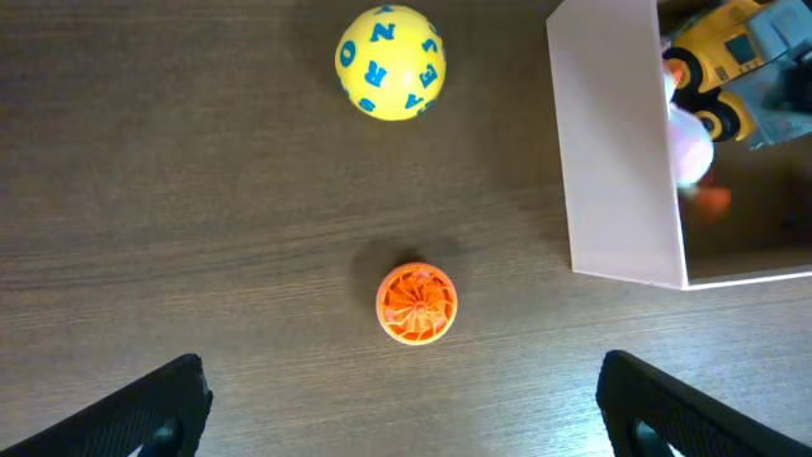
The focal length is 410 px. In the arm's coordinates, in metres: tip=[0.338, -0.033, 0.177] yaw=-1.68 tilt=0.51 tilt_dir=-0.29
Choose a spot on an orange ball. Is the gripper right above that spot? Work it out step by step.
Orange ball: at (418, 302)
Where the gripper would land: (378, 295)
Offset right in the image ≈ 0.024 m
Offset up in the image ≈ -0.003 m
Image right, in the arm's axes = (cos(yaw), sin(yaw)) = (cos(-1.68), sin(-1.68)) = (-0.109, -0.994)
Image up, in the arm's axes = (-sin(yaw), cos(yaw)) = (0.994, -0.109)
Move = offset right × image right + offset up × image up = 0.024 × (-0.109, -0.994) + (-0.003) × (0.994, -0.109) = (-0.006, -0.024) m
Target = tip + move = (0.338, -0.033) + (-0.006, -0.024) = (0.332, -0.057) m
Length of the move = √((-0.006)² + (-0.024)²) = 0.025 m
Lined up (within 0.02 m)? 0.025 ≥ 0.02, so no
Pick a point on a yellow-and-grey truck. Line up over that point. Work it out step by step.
Yellow-and-grey truck: at (730, 52)
Where the gripper would land: (378, 295)
Offset right in the image ≈ 0.219 m
Offset up in the image ≈ 0.157 m
Image right, in the arm's axes = (cos(yaw), sin(yaw)) = (cos(-1.68), sin(-1.68)) = (-0.109, -0.994)
Image up, in the arm's axes = (-sin(yaw), cos(yaw)) = (0.994, -0.109)
Move = offset right × image right + offset up × image up = 0.219 × (-0.109, -0.994) + 0.157 × (0.994, -0.109) = (0.132, -0.235) m
Target = tip + move = (0.338, -0.033) + (0.132, -0.235) = (0.470, -0.268) m
Length of the move = √(0.132² + (-0.235)²) = 0.270 m
Lined up already (within 0.02 m)? 0.270 ≥ 0.02, so no
